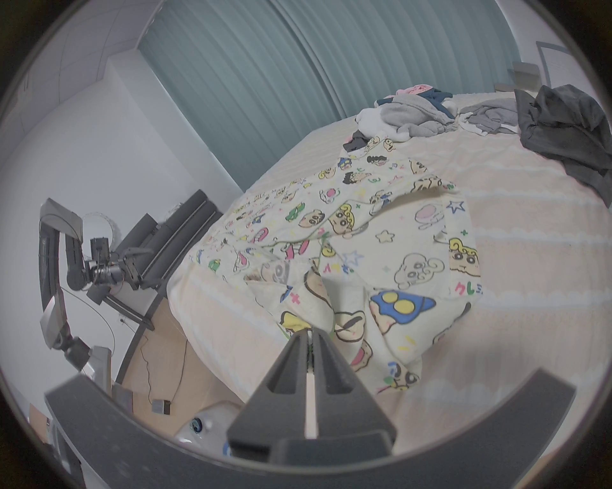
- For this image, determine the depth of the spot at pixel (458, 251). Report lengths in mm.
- 126 millimeters
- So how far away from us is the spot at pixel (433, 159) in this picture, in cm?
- 24 centimeters
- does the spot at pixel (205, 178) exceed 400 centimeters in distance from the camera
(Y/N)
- N
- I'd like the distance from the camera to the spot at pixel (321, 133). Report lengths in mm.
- 947 millimeters
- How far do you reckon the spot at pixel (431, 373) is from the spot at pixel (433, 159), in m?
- 0.34 meters
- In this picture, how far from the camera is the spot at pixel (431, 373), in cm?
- 8 centimeters
